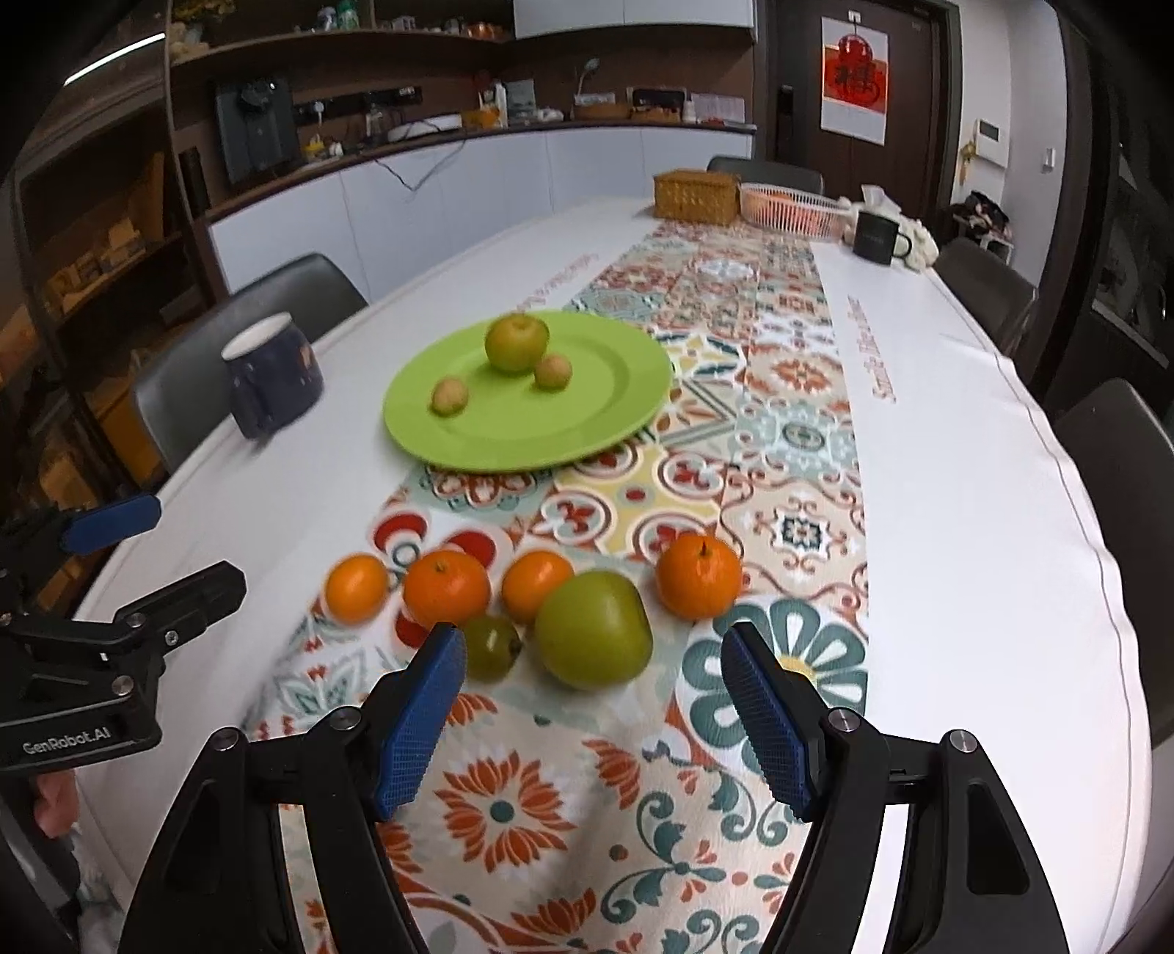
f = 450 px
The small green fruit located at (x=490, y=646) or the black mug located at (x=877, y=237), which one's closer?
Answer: The small green fruit.
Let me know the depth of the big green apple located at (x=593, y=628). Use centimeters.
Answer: Approx. 16.1cm.
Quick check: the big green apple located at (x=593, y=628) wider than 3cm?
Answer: Yes.
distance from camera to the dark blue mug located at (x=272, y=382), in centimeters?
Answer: Approx. 31.0cm.
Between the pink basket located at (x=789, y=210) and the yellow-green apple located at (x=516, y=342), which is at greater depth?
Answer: The pink basket.
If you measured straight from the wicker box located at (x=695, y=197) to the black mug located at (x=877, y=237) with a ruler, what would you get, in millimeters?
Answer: Approx. 362mm.
